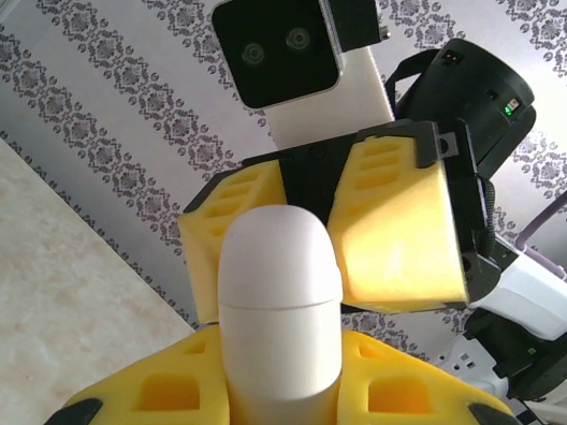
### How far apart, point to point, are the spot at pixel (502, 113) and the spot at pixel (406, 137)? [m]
0.11

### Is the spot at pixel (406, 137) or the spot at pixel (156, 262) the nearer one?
spot at pixel (406, 137)

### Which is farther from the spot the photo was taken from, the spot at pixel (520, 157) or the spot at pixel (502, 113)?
spot at pixel (520, 157)

